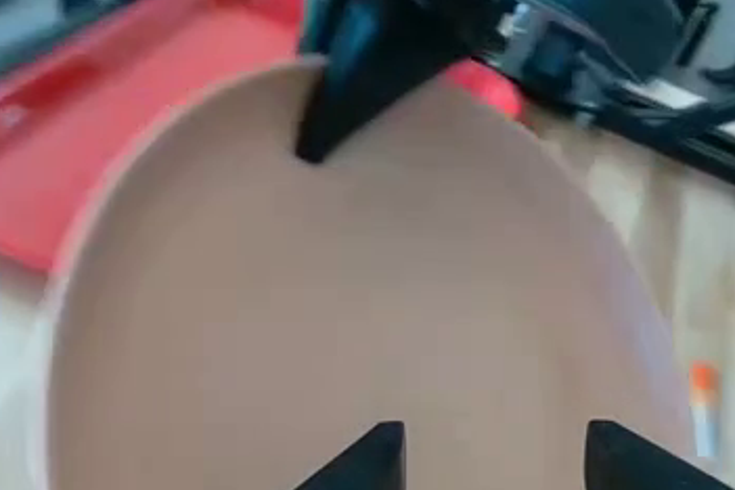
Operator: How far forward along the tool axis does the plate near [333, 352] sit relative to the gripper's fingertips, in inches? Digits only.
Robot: 4.9
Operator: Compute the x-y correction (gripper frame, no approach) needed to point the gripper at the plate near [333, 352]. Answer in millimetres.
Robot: 48 left, then 31 down
